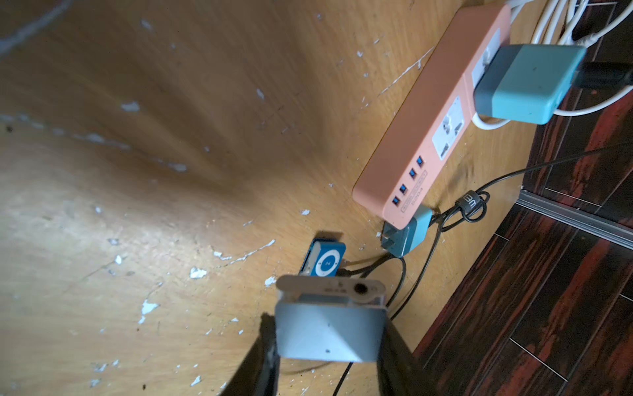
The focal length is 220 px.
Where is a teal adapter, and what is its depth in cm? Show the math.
Position in the image: (401, 241)
Opposite edges: (381, 245), (430, 222)
Span in pixels = sqrt((430 - 381)**2 + (245 - 222)**2) = 54 px
True span ~ 5.3 cm
Distance from the camera = focal length * true span / span in pixels = 220 * 5.3 / 54 = 21.6 cm
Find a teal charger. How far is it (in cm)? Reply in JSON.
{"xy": [524, 85], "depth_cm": 14.6}
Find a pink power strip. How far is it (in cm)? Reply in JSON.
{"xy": [434, 116], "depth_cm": 15.0}
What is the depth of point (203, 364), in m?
0.15
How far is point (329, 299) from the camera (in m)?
0.08
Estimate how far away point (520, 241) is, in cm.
64.8
